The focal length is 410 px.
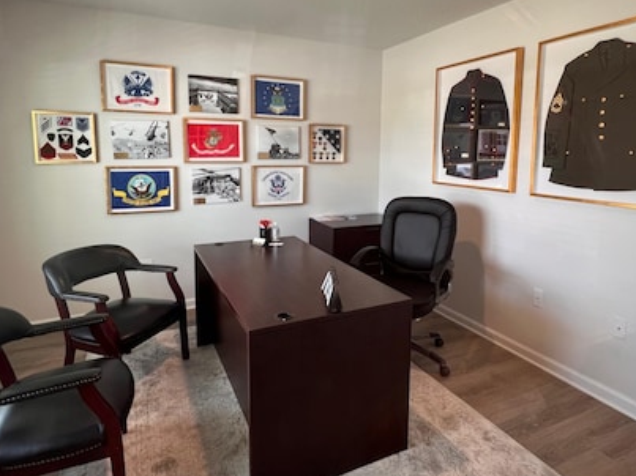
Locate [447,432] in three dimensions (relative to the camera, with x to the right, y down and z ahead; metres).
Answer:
(0.65, 0.95, 2.09)

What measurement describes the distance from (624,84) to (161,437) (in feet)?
9.66

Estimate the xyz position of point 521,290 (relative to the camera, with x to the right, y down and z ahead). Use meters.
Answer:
(1.41, 0.35, 2.75)

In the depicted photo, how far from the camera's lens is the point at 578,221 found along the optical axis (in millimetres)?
2324

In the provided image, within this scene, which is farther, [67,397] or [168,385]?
[168,385]

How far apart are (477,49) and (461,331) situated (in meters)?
2.17

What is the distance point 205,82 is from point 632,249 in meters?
3.17

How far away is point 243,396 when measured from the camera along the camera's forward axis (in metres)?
2.00

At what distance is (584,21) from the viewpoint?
6.95 feet

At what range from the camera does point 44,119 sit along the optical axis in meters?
2.96

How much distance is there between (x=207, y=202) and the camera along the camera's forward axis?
354 centimetres

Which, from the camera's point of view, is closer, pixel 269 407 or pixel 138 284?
pixel 269 407

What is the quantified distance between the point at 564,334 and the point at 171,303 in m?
2.44

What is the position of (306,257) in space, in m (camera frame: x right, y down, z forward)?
(-0.06, 0.10, 2.54)

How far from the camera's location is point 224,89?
3371 millimetres

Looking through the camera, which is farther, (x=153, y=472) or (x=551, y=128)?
(x=551, y=128)

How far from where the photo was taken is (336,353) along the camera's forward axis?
1713 mm

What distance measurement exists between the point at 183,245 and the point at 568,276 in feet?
9.49

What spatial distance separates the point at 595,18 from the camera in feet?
6.77

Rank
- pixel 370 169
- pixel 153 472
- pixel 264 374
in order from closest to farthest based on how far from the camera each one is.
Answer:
pixel 264 374 < pixel 153 472 < pixel 370 169

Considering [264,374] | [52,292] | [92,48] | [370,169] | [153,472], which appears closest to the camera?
[264,374]

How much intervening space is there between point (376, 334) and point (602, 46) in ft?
6.51

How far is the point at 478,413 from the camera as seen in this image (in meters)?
2.23
